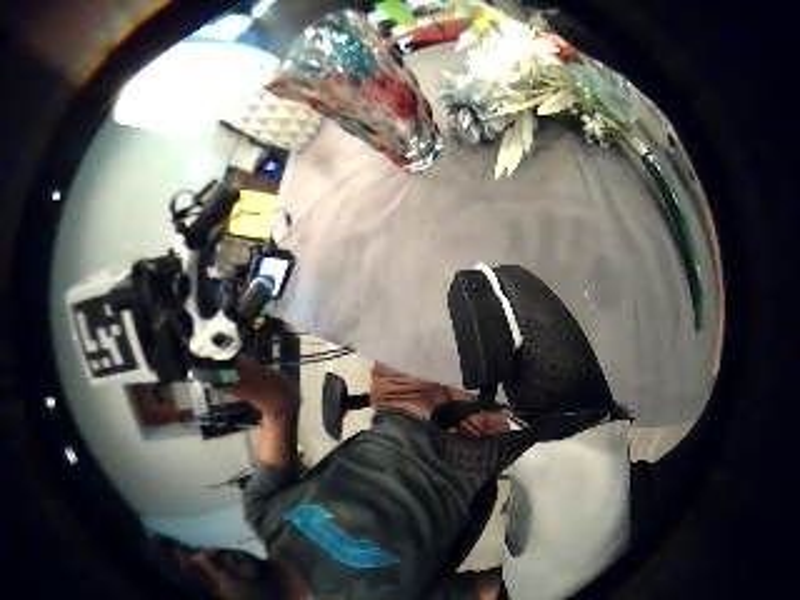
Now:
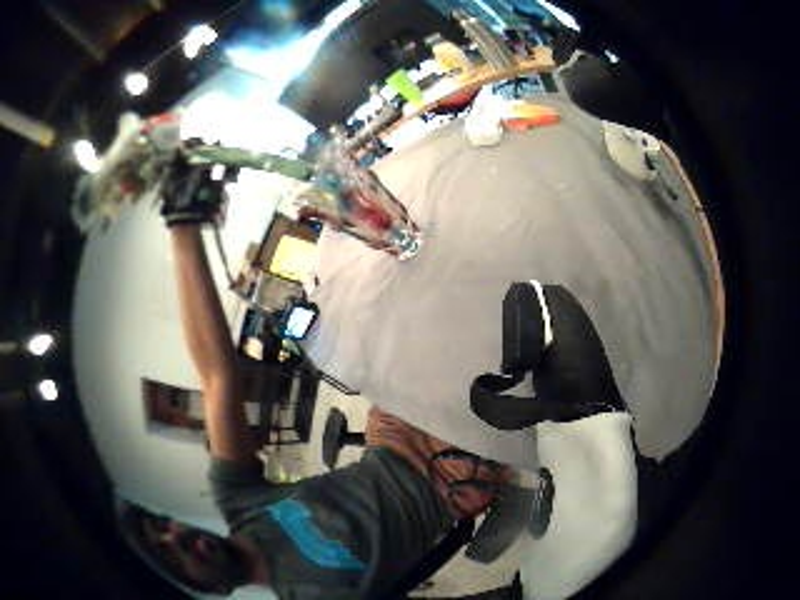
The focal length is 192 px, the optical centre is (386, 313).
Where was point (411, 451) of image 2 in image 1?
[431, 411]
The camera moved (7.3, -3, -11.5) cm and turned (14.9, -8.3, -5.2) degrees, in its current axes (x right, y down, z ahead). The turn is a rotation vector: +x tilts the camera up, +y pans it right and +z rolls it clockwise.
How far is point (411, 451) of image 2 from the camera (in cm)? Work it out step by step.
Same point in image 1: (431, 411)
Lens distortion: too large to triangulate
Estimated depth ≈ 41.9 cm
